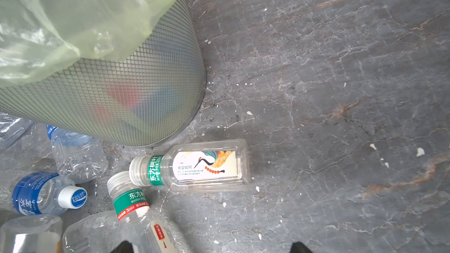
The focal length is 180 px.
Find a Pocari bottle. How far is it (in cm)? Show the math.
Position in the image: (27, 193)
Edge pixels: (32, 214), (35, 172)
Size in the image = √((35 - 32)² + (214 - 172)²) = 42 px
True size ≈ 6.0 cm
Depth = focal length × true size / size in the image = 180 × 6.0 / 42 = 25.7 cm
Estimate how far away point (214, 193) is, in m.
0.263
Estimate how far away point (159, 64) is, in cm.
18.3
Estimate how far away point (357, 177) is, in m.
0.227
